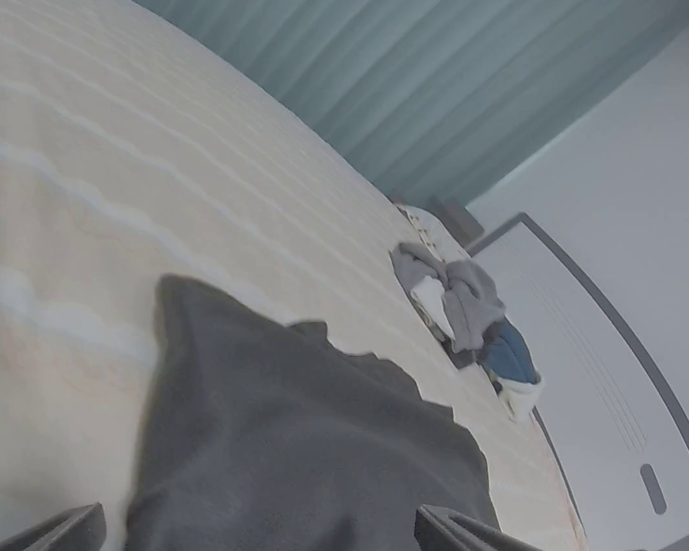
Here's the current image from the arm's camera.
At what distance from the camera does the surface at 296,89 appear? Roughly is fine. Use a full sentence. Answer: The distance between the lens and the surface at 296,89 is 137 centimetres.
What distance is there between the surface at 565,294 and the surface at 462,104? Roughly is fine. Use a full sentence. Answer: Measured point to point, the surface at 565,294 and the surface at 462,104 are 94 centimetres apart.
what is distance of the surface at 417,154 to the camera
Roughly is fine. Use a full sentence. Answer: Measured from the camera, the surface at 417,154 is 168 centimetres away.
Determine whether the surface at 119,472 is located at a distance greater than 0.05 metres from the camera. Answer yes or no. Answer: yes
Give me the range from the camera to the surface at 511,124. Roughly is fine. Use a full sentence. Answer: From where the picture was taken, the surface at 511,124 is about 166 centimetres away.
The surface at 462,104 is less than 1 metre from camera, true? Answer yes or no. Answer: no
